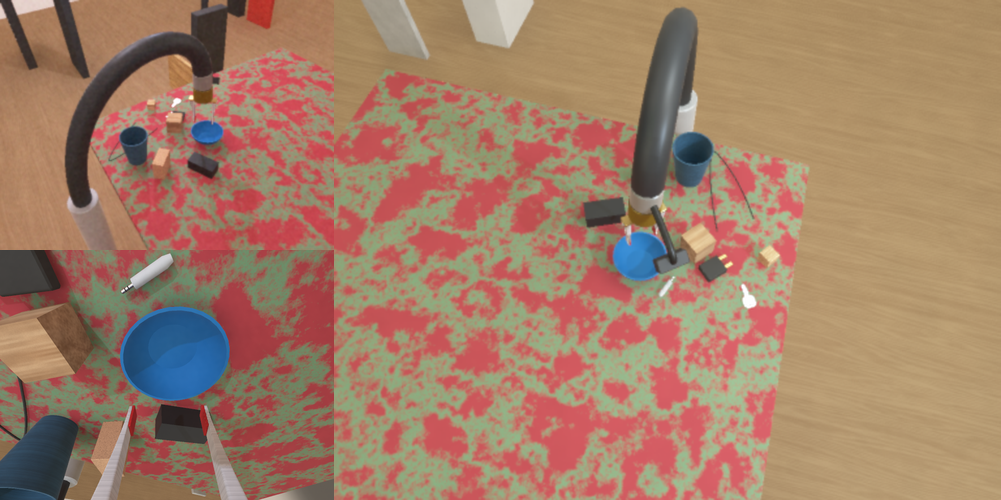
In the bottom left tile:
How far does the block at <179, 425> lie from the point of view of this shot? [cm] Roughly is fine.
Looks like 23 cm.
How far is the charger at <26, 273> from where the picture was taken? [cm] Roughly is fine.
Depth: 12 cm.
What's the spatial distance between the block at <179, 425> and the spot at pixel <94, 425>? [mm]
I'd say 160 mm.
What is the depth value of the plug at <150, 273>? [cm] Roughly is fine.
Around 13 cm.
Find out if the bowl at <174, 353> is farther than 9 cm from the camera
Yes
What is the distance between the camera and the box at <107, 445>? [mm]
Its depth is about 237 mm.
